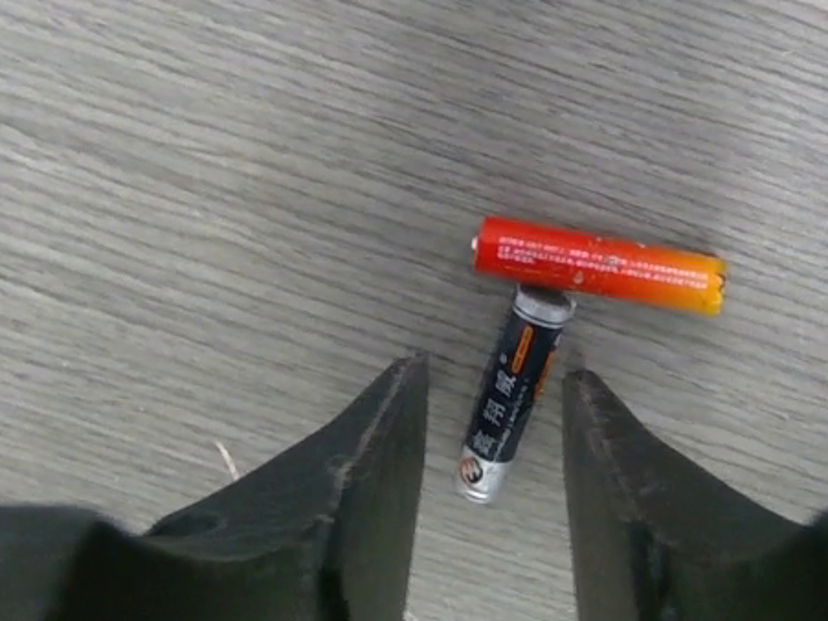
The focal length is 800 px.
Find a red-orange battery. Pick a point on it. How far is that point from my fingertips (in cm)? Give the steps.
Where the fingertips would meet: pixel (491, 387), depth ≈ 14.9 cm
Red-orange battery: pixel (527, 252), depth ≈ 13.6 cm
Forward = object depth - fingertip depth = 13.6 - 14.9 = -1.3 cm
Right of the fingertips ≈ 0.7 cm
Down from the fingertips ≈ -2.4 cm
Distance = √(forward² + right² + down²) = √((-1.3)² + 0.7² + (-2.4)²) = 2.8 cm
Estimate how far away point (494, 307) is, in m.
0.148
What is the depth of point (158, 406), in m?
0.160
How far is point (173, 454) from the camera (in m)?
0.164
